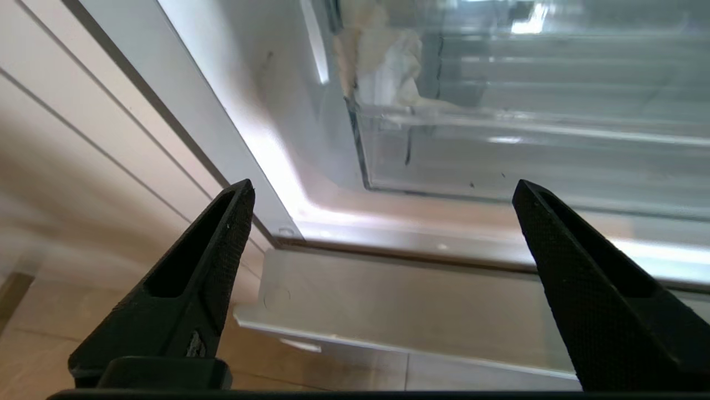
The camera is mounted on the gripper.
The distance from the camera to the surface at <289, 148> is 0.198 m.
The camera's distance to the surface at <382, 307> comes out to 0.250 m.
The distance separating the surface at <289, 148> and the surface at <367, 322> is roughly 0.130 m.
For the surface at <259, 117> versus the surface at <686, 293>, closer to the camera is the surface at <259, 117>.
The surface at <367, 322> is at a depth of 0.246 m.
The real-world distance between the surface at <368, 330> and the surface at <382, 307> is approximately 0.018 m.
